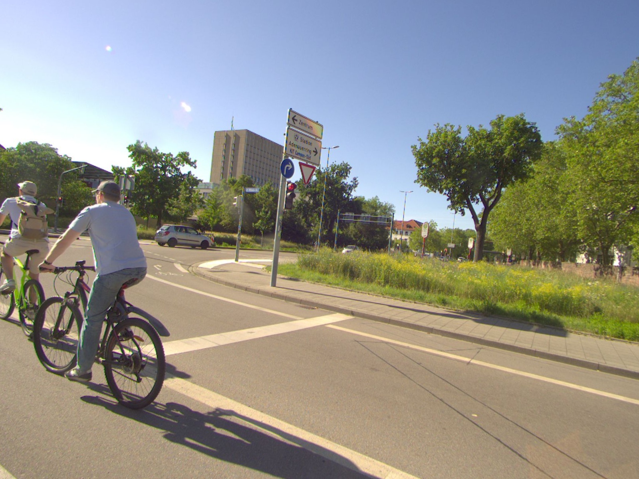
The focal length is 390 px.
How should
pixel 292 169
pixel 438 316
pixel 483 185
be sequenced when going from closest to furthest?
pixel 438 316
pixel 292 169
pixel 483 185

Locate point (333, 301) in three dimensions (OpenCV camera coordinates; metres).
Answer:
(0.38, 1.63, 10.66)

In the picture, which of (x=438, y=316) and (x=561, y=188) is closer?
(x=438, y=316)

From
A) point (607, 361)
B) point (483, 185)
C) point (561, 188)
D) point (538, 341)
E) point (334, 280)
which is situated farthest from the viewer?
point (561, 188)

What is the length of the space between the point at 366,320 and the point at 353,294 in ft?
10.3

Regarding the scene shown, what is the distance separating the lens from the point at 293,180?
47.4 ft

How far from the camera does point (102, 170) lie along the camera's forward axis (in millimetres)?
72019

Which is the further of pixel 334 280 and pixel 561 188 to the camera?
pixel 561 188

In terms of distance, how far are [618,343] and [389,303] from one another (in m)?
5.45

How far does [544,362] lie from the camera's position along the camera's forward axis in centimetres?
722

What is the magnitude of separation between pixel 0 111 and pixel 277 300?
66.2 meters

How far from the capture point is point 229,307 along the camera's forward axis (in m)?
8.71

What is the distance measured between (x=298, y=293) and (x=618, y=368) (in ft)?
24.3

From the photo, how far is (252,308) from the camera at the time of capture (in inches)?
349

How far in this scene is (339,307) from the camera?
987cm

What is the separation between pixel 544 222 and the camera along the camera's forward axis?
39939 mm

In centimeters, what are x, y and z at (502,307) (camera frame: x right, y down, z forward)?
(514, 187, 1108)

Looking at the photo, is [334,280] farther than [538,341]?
Yes

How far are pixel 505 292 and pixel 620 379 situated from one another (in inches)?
230

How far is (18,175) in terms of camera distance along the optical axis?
36.5 metres

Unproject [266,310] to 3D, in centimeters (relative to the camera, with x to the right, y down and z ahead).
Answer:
(-120, 154, 882)

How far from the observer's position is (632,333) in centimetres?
927

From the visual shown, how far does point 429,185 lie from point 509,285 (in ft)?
49.1
